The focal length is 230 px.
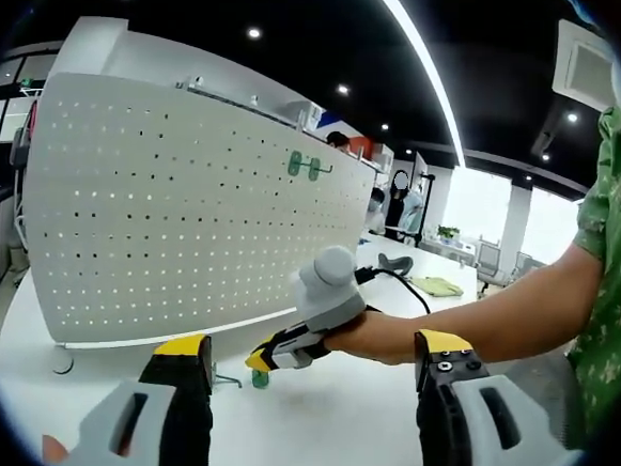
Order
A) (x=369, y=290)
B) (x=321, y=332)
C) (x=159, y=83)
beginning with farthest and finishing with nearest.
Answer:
1. (x=159, y=83)
2. (x=369, y=290)
3. (x=321, y=332)

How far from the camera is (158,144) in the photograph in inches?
8.53

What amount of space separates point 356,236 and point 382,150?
4.839 meters

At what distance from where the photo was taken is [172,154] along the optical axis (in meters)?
0.235

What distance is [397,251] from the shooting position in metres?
1.526

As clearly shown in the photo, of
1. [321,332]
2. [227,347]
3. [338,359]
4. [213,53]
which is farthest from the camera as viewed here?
[213,53]

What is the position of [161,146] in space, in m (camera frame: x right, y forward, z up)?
(-0.183, 0.221, 0.106)

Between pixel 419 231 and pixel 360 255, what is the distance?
1.254 meters

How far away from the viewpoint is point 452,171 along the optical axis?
16.262 ft

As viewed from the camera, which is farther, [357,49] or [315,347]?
[357,49]

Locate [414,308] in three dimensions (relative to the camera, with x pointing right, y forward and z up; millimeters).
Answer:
(330, 641, -241)

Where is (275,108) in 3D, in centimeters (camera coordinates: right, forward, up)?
(-51.9, 294.9, 183.1)

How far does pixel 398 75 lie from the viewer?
2419mm

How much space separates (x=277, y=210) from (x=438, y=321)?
30.2cm

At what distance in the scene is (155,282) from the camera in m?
0.260

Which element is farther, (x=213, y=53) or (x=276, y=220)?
(x=213, y=53)

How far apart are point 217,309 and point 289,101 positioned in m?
3.498

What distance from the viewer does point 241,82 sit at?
95.55 inches

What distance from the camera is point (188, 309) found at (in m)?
0.309

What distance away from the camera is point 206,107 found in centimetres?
24.4

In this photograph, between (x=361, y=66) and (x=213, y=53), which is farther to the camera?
(x=361, y=66)

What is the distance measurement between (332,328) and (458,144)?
453.5cm

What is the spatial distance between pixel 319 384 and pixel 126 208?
36.5cm
